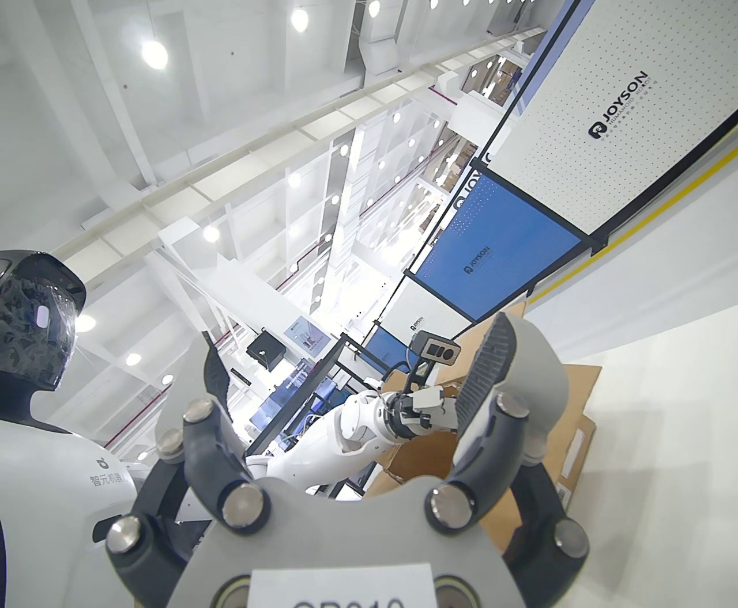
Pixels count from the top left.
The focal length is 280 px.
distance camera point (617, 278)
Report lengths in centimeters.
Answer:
Around 167.0 cm.
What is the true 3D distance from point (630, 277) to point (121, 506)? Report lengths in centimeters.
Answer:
Around 227.2 cm.
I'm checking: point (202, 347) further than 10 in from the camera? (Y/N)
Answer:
N.
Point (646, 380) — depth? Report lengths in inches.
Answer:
Around 14.3 in.
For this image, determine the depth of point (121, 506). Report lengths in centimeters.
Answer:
Around 34.5 cm.
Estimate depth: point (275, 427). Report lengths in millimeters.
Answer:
Around 973 mm.
